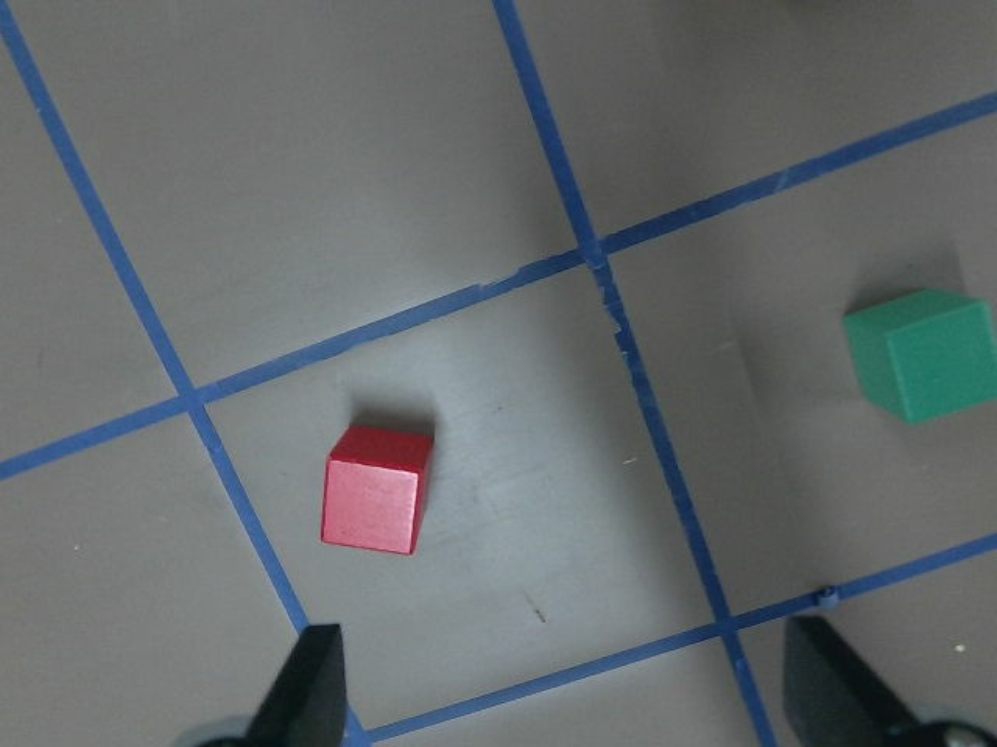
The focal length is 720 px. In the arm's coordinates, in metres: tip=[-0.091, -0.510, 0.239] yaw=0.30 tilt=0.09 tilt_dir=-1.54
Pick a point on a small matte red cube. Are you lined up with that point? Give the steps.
Small matte red cube: pixel (379, 467)
Going straight down, the gripper lands at: (538, 391)
Offset right in the picture ≈ -0.080 m
Offset up in the picture ≈ -0.026 m
Picture right, in the arm's axes = (cos(yaw), sin(yaw)) = (cos(0.30), sin(0.30)) = (0.955, 0.296)
Picture up, in the arm's axes = (-sin(yaw), cos(yaw)) = (-0.296, 0.955)
Move = offset right × picture right + offset up × picture up = -0.080 × (0.955, 0.296) + (-0.026) × (-0.296, 0.955) = (-0.069, -0.049) m
Target = tip + move = (-0.091, -0.510) + (-0.069, -0.049) = (-0.160, -0.559) m
Distance to move = √((-0.069)² + (-0.049)²) = 0.085 m
Lined up (within 0.02 m)? 0.085 ≥ 0.02, so no
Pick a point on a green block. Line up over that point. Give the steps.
Green block: pixel (923, 346)
Going straight down, the gripper lands at: (538, 391)
Offset right in the picture ≈ 0.181 m
Offset up in the picture ≈ 0.030 m
Picture right, in the arm's axes = (cos(yaw), sin(yaw)) = (cos(0.30), sin(0.30)) = (0.955, 0.296)
Picture up, in the arm's axes = (-sin(yaw), cos(yaw)) = (-0.296, 0.955)
Move = offset right × picture right + offset up × picture up = 0.181 × (0.955, 0.296) + 0.030 × (-0.296, 0.955) = (0.164, 0.082) m
Target = tip + move = (-0.091, -0.510) + (0.164, 0.082) = (0.073, -0.428) m
Distance to move = √(0.164² + 0.082²) = 0.183 m
Lined up to begin with (within 0.02 m)? 0.183 ≥ 0.02, so no
